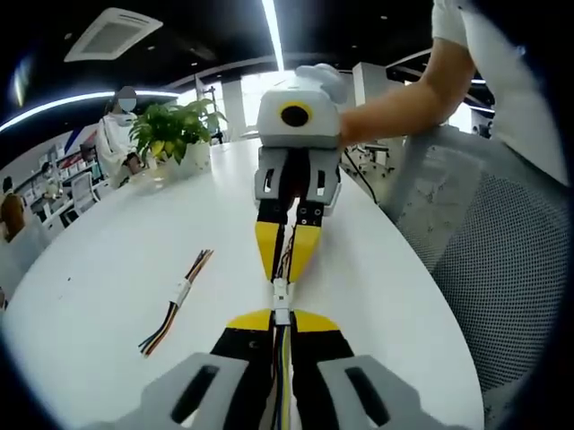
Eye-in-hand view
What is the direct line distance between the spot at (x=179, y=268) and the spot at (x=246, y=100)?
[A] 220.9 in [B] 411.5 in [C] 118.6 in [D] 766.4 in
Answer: A
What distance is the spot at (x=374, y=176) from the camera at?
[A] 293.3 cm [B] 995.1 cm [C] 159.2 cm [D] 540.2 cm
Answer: A
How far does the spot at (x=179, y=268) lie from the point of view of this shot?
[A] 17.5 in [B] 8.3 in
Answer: B
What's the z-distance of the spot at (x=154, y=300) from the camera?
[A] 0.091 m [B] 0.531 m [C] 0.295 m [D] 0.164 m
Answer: D
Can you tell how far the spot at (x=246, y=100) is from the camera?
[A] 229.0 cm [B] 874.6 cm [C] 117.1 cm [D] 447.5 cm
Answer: D
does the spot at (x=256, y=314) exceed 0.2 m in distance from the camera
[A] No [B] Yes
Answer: A
